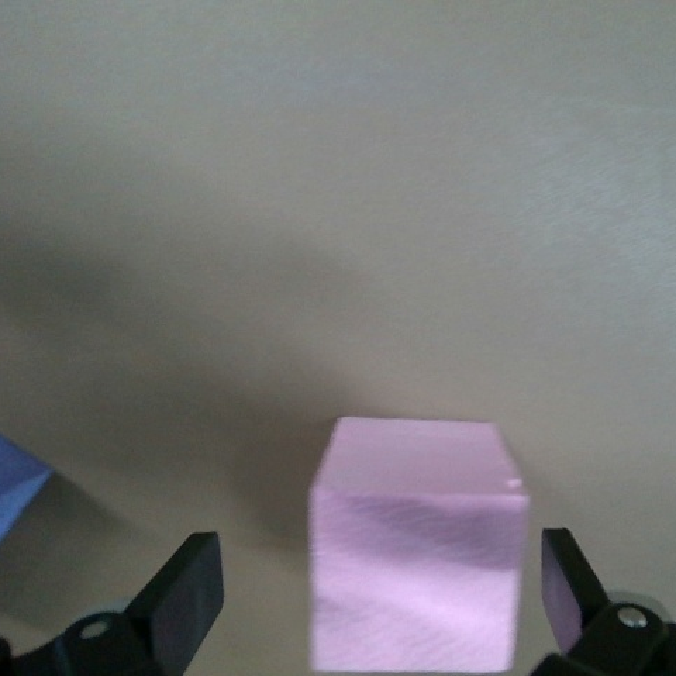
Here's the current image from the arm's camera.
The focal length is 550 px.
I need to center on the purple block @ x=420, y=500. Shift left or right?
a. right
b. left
a.
